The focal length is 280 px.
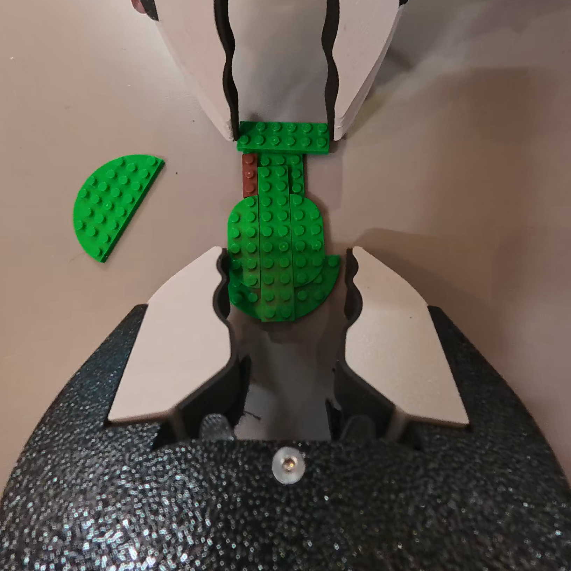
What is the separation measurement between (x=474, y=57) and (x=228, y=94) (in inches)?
5.84

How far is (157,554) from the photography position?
0.042 metres

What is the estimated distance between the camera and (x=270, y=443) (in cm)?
5.4

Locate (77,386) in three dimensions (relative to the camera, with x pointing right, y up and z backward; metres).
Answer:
(-0.049, -0.023, -0.068)

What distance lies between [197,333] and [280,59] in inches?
6.64

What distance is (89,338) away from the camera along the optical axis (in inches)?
5.68

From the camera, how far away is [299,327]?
14.2 cm

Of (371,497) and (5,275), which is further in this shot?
(5,275)

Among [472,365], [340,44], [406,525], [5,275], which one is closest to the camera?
[406,525]

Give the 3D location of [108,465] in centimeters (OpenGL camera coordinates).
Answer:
(-3.3, -3.3, -5.5)

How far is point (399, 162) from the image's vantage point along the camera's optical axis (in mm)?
150

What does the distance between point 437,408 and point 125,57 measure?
9.16 inches

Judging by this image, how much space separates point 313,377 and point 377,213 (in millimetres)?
90

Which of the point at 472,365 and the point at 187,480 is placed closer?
the point at 187,480

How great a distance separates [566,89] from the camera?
0.498 feet

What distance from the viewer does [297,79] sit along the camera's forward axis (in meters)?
0.158

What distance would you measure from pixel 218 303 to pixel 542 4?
25.5 centimetres

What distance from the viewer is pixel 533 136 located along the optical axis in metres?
0.149

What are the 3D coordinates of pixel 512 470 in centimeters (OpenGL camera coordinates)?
(4.2, -3.4, -5.5)

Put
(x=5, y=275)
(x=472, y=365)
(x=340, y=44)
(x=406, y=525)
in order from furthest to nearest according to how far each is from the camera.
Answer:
1. (x=5, y=275)
2. (x=340, y=44)
3. (x=472, y=365)
4. (x=406, y=525)

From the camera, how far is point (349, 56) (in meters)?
0.104

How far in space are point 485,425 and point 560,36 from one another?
0.758 feet
